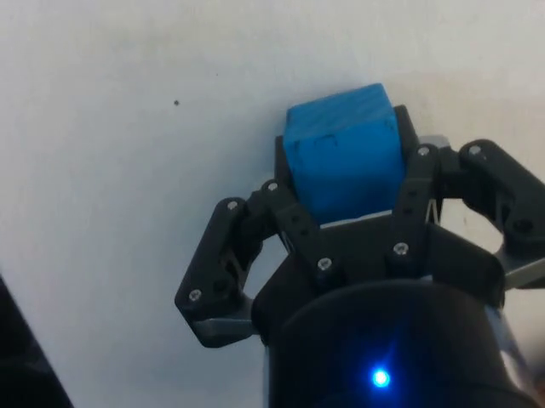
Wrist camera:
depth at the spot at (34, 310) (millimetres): 396
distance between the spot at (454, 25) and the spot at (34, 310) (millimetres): 347
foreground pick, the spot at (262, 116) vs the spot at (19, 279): spot at (262, 116)
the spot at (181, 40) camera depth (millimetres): 285
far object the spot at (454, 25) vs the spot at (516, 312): spot at (516, 312)
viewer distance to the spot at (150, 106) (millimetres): 306
